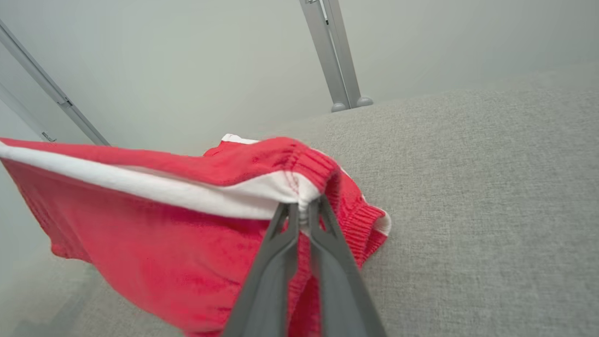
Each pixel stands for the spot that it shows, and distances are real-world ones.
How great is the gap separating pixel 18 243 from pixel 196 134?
573 mm

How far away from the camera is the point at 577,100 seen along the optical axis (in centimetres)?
22.4

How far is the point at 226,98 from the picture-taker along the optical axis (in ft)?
2.548

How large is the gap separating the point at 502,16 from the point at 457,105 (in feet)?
1.098

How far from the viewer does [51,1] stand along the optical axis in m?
0.716

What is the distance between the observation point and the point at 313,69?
25.56 inches

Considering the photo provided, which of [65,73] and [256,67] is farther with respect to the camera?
[65,73]

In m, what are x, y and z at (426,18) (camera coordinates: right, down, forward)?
(0.239, -0.282, 0.516)

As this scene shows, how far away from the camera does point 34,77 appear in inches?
35.92

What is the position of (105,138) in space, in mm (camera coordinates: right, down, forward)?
(-802, -126, 1088)

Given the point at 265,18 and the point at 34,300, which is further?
the point at 265,18

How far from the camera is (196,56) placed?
28.10 inches

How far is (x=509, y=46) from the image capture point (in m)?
0.500

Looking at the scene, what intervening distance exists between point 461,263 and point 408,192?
0.213 ft

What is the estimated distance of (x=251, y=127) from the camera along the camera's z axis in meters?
0.821

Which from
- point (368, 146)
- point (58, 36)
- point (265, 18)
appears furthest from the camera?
point (58, 36)

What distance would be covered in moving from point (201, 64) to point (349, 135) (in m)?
0.582

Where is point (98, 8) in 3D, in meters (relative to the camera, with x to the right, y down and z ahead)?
(-0.533, -0.426, 0.694)

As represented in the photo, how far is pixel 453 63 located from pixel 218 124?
64.6cm

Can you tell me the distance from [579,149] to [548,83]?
11.1 cm

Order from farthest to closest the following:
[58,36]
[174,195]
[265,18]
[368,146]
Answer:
[58,36] → [265,18] → [368,146] → [174,195]

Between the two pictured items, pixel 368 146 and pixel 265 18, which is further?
pixel 265 18

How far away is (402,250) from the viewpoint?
172 millimetres
